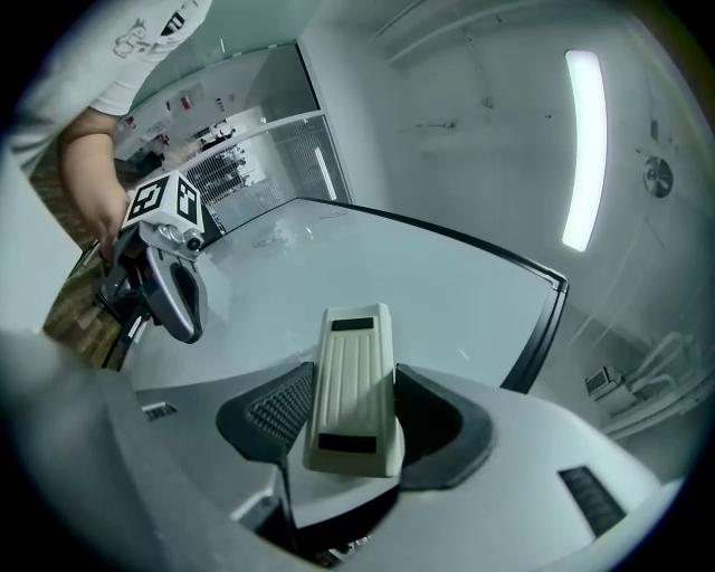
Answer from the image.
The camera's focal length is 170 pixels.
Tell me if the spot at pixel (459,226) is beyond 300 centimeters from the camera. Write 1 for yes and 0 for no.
0
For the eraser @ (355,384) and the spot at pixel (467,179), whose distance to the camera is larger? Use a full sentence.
Of the pair the eraser @ (355,384) and the spot at pixel (467,179), the one farther out is the spot at pixel (467,179).
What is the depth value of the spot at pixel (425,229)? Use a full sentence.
Looking through the camera, the spot at pixel (425,229) is about 27.5 centimeters away.
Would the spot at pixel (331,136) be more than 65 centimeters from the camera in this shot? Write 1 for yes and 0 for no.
1
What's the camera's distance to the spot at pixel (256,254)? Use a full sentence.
Seen from the camera, the spot at pixel (256,254) lies at a depth of 40.7 centimeters.
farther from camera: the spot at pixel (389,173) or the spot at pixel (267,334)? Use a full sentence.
Out of the spot at pixel (389,173) and the spot at pixel (267,334), the one further from the camera is the spot at pixel (389,173).
